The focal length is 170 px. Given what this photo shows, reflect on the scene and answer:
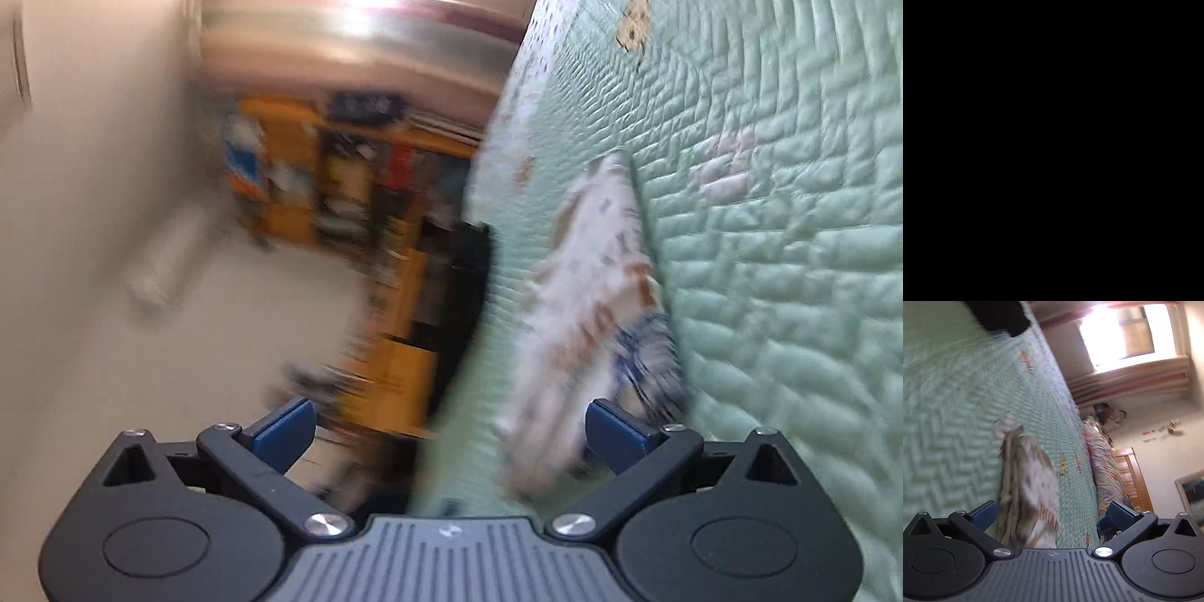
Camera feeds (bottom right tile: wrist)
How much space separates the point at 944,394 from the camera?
168 mm

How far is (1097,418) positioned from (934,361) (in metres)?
2.442

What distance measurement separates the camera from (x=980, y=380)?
0.248m

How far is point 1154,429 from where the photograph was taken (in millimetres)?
2301

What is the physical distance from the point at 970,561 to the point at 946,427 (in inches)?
6.29

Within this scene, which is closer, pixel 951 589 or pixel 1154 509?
pixel 951 589

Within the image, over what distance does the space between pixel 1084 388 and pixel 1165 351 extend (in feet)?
5.711

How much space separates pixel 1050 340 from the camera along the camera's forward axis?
6.406 ft

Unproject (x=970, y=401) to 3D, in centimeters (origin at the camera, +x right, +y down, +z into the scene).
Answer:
(-11.5, -7.1, 21.4)

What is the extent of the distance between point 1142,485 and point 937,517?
77.62 inches

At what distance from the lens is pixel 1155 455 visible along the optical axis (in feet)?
6.670

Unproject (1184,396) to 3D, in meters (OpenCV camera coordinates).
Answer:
(2.416, -1.056, 2.390)

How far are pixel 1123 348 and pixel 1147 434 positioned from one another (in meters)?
1.548

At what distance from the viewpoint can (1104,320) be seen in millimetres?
1980

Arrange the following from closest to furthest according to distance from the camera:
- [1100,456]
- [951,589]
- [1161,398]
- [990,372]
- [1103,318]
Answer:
[951,589]
[990,372]
[1100,456]
[1103,318]
[1161,398]

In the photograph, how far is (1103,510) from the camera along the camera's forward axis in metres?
1.152

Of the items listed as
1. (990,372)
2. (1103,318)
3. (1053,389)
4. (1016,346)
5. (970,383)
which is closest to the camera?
(970,383)

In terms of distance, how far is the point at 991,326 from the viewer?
0.292 metres

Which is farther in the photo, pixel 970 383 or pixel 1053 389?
pixel 1053 389

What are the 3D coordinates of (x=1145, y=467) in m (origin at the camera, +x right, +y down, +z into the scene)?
(1.184, 0.197, 1.989)

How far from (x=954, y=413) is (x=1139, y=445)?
96.66 inches

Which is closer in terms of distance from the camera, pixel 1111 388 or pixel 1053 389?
pixel 1053 389

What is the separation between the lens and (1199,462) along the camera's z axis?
5.395 feet
